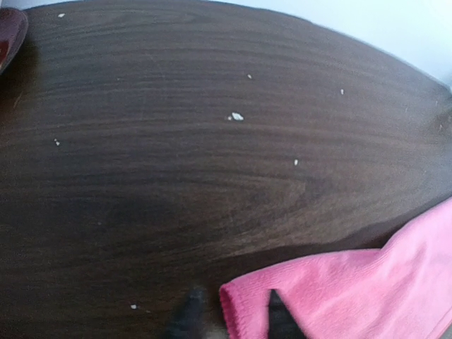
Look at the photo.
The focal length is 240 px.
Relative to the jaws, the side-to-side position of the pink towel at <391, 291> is 0.129 meters right.
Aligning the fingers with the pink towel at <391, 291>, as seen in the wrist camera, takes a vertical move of 0.060 meters down.
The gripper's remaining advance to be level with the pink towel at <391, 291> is 0.035 meters.
